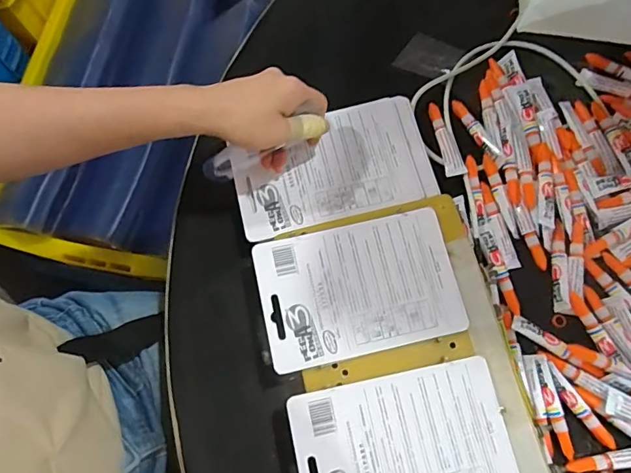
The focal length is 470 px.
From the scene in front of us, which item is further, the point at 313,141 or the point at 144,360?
the point at 144,360

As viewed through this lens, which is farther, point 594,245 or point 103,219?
point 103,219

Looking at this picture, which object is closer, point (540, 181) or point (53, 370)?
point (53, 370)

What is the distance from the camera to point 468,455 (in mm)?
365

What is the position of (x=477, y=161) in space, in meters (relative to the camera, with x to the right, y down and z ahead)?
(0.158, -0.073, 0.459)

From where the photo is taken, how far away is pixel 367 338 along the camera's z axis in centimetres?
38.9

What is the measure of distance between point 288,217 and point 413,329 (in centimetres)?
14.7

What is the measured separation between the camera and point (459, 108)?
0.478 m

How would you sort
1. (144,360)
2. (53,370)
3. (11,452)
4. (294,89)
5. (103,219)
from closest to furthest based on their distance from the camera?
(11,452) < (53,370) < (294,89) < (144,360) < (103,219)

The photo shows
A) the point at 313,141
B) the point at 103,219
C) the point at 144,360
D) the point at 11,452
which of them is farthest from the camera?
the point at 103,219

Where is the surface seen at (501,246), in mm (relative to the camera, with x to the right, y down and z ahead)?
(172, 9, 436)

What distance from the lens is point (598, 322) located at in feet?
1.372

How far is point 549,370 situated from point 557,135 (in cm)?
22.7

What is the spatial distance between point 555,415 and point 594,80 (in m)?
0.339

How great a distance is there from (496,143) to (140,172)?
0.408 meters

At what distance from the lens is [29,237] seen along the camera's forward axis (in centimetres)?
60.6

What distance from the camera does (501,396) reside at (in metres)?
0.377

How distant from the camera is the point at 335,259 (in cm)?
40.8

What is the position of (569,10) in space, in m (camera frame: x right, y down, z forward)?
(0.171, -0.153, 0.318)

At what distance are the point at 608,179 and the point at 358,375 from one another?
1.001ft

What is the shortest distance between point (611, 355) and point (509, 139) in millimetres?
215

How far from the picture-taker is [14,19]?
63.9 cm

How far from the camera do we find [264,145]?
383mm
